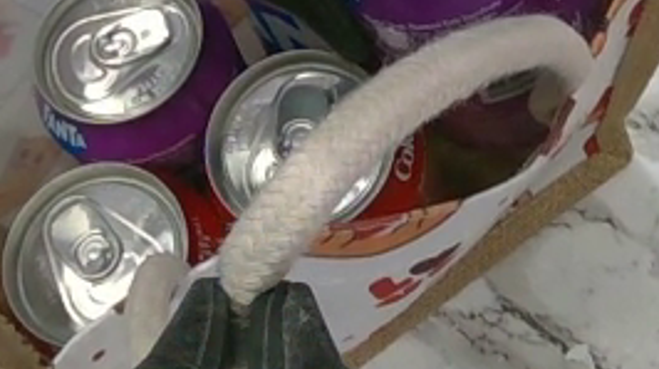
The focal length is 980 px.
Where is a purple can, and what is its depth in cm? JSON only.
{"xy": [137, 60], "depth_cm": 29.0}
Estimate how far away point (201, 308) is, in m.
0.127
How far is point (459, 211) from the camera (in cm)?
23.7
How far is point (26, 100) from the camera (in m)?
0.335
